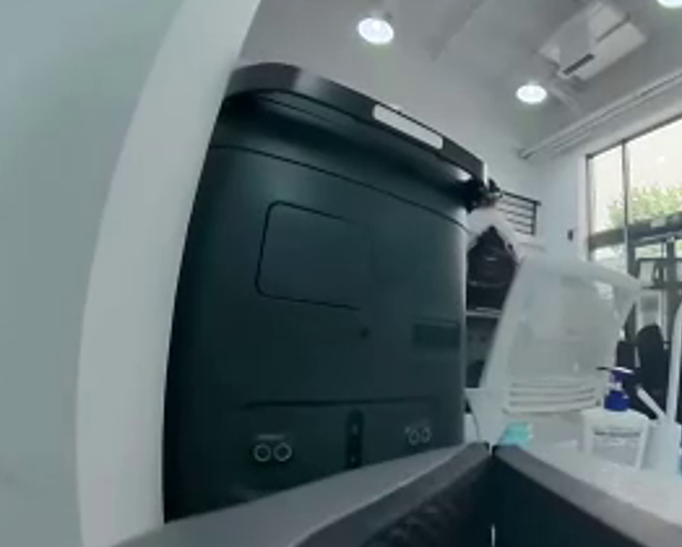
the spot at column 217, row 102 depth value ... 43.6 cm
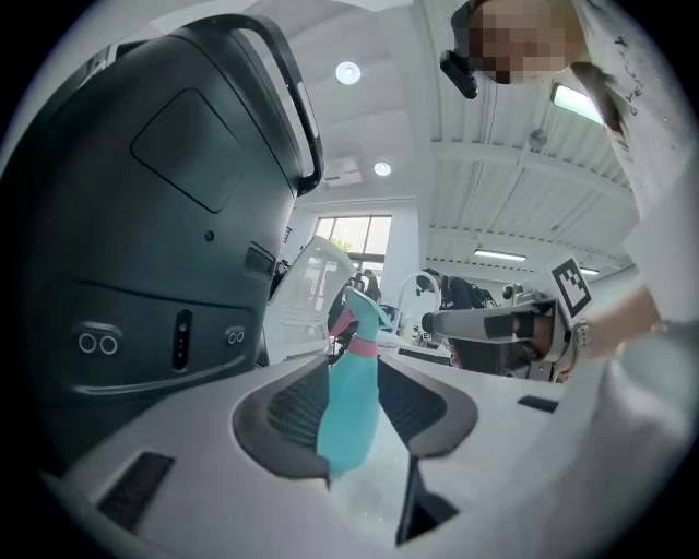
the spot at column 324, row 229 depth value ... 628.0 cm
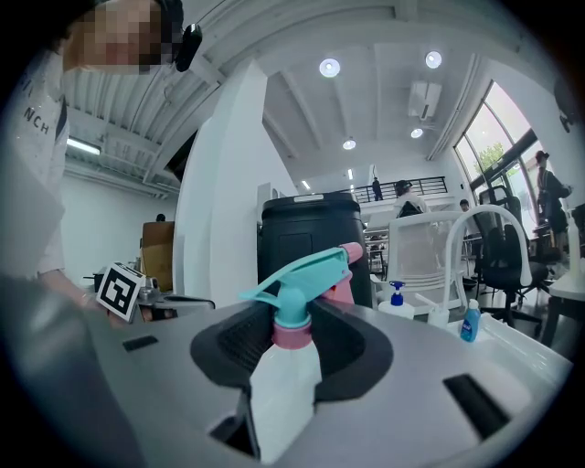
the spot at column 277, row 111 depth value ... 390.7 cm
